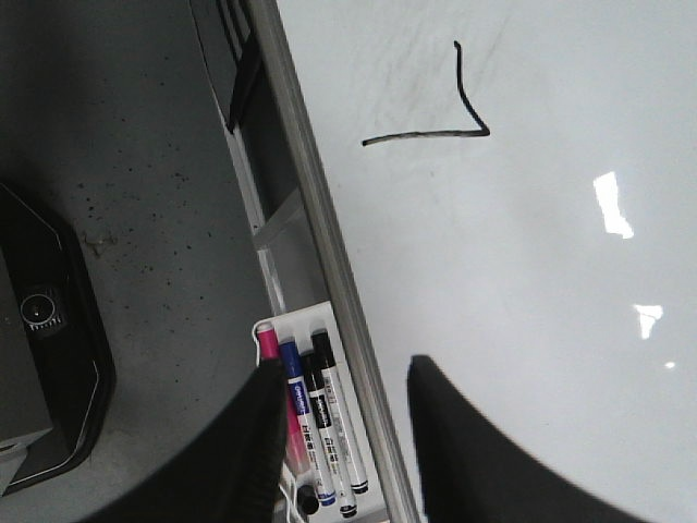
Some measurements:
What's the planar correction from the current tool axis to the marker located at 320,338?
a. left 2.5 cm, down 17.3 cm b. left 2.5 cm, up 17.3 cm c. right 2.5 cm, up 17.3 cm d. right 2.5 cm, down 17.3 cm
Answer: a
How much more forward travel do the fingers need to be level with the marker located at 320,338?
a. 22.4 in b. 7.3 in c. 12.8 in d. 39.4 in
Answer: c
